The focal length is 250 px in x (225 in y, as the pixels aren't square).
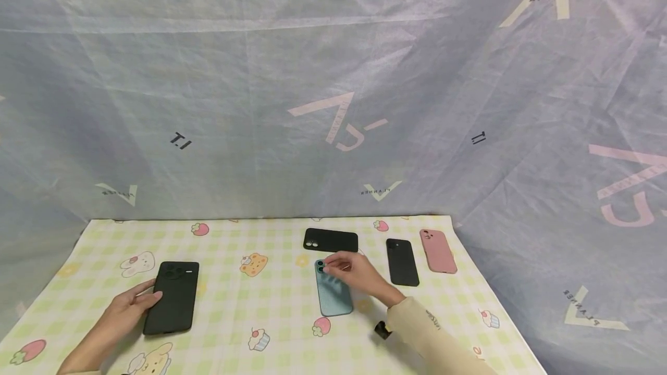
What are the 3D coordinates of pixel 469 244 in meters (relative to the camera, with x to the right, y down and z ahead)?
(0.418, 0.193, 0.751)

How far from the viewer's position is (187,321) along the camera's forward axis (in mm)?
483

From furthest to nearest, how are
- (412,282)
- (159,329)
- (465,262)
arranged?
(465,262)
(412,282)
(159,329)

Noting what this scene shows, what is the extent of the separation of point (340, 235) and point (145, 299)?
0.450 meters

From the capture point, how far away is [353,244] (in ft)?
2.234

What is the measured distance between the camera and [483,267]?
722mm

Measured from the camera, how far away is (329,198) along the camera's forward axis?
669 mm

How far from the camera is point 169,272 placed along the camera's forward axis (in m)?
0.538

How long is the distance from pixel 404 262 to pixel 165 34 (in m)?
0.688

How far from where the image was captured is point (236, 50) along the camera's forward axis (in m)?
0.337

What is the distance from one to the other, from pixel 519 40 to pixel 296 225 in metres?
0.650

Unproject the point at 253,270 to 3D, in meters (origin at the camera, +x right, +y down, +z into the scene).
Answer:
(-0.192, 0.225, 0.596)

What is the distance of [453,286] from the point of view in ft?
2.029

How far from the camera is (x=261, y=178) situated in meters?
0.541

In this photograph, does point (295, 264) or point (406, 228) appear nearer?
point (295, 264)

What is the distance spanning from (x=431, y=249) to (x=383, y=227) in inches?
5.78

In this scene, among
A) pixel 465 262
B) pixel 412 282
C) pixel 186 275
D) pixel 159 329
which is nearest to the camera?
pixel 159 329

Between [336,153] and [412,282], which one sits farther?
[412,282]

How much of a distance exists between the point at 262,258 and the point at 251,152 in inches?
12.29

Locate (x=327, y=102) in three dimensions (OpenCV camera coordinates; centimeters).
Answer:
(-0.9, -16.0, 42.0)

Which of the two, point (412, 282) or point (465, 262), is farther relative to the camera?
point (465, 262)

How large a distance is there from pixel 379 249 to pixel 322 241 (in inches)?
6.32

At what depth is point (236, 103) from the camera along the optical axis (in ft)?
1.292
